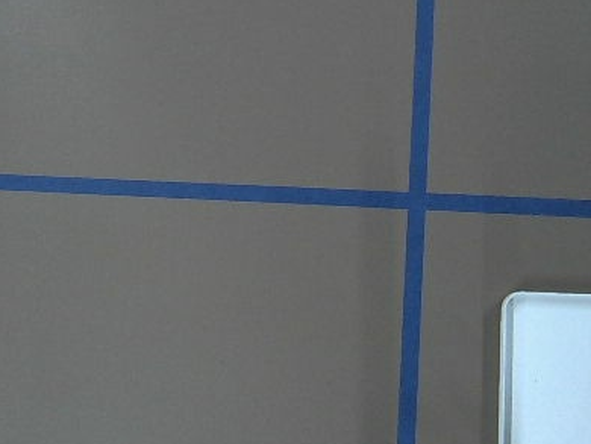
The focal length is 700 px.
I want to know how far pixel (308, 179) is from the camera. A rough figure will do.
41 cm
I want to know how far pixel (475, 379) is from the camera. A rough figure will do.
40 cm
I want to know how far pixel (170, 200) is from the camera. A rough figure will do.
42 cm
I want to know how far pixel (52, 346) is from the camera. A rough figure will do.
42 cm
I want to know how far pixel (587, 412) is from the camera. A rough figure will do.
40 cm
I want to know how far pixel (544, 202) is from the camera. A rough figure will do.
40 cm
